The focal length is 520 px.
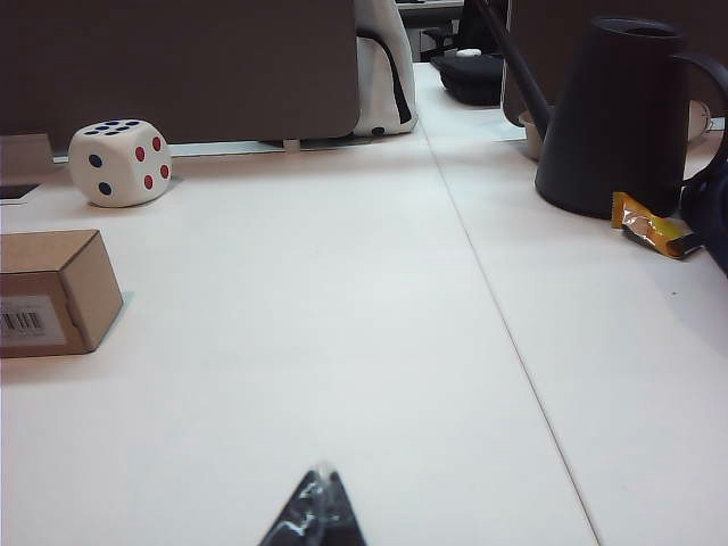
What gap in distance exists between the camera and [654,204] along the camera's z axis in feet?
1.630

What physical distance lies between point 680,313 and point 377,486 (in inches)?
10.32

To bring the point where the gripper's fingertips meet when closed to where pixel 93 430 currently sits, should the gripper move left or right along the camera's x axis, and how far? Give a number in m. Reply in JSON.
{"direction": "left", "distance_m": 0.151}

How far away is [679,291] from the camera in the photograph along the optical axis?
40.1cm

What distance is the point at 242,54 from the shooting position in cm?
67.5

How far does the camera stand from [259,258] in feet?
1.558

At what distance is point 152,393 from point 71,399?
0.165 ft

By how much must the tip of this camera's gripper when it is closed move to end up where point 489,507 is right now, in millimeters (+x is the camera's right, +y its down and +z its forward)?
(66, 76, 153)

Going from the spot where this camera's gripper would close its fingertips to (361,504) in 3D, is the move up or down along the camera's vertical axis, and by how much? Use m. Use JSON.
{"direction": "down", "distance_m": 0.076}

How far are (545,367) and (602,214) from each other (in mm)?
245

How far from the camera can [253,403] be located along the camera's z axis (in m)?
0.316

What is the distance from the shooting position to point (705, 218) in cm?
45.6

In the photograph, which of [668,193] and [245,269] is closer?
[245,269]

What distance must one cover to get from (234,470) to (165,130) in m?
0.584

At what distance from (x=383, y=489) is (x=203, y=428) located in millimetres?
112

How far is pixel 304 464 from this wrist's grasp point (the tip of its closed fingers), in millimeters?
192

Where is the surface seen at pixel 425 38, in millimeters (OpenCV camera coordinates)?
(331, -1393, 3101)

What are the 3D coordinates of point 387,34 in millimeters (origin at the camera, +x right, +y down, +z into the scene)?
(23, -332, 727)

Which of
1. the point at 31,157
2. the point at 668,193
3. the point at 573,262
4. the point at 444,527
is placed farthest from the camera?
the point at 31,157

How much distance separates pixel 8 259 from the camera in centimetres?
34.7

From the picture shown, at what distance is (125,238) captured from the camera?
52.5 cm

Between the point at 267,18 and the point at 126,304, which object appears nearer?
the point at 126,304

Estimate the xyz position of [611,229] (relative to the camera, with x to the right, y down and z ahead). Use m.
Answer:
(0.230, -0.040, 0.497)

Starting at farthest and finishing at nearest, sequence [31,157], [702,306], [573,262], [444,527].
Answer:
[31,157] → [573,262] → [702,306] → [444,527]

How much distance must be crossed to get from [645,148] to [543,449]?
1.087 feet

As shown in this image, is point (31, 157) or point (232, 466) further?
point (31, 157)

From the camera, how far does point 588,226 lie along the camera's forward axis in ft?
1.651
